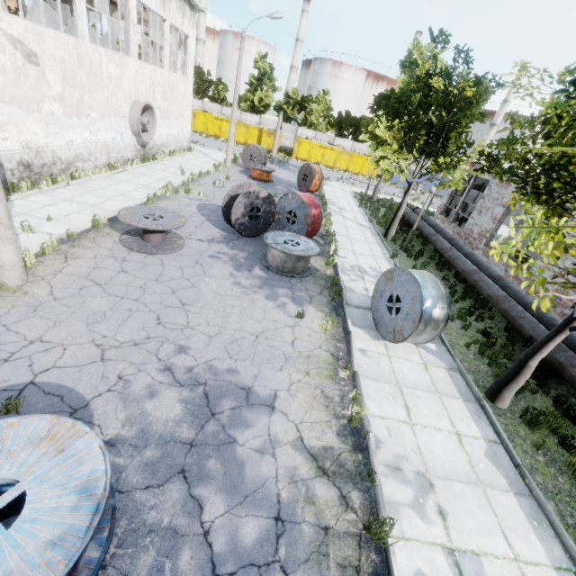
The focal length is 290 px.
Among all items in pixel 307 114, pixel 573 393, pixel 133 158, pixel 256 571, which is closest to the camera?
pixel 256 571

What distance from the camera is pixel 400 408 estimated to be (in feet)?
20.4

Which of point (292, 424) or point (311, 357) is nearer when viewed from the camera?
point (292, 424)

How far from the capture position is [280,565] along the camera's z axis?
3594 millimetres

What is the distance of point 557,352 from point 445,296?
3430 mm

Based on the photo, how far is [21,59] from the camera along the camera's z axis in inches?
394

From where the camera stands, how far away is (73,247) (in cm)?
852

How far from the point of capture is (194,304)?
7.58 meters

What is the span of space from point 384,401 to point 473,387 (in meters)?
2.67

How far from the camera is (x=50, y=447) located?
10.9ft

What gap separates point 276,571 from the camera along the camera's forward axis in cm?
354

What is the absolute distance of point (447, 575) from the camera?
154 inches

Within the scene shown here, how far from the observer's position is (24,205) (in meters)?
10.1

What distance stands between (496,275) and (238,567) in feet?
41.9

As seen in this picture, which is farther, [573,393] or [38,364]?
[573,393]

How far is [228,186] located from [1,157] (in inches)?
422

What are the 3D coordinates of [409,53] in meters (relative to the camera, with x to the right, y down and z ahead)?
(8.74, -16.93, 20.80)

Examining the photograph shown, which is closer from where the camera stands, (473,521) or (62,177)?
(473,521)

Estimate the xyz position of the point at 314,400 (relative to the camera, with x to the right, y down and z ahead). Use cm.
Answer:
(54, 229, 584)

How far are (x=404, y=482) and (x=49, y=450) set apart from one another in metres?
5.14

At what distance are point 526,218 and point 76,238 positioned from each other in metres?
11.6

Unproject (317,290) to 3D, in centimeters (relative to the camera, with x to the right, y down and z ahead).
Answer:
(99, 8, 976)

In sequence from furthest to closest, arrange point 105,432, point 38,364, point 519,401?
point 519,401
point 38,364
point 105,432
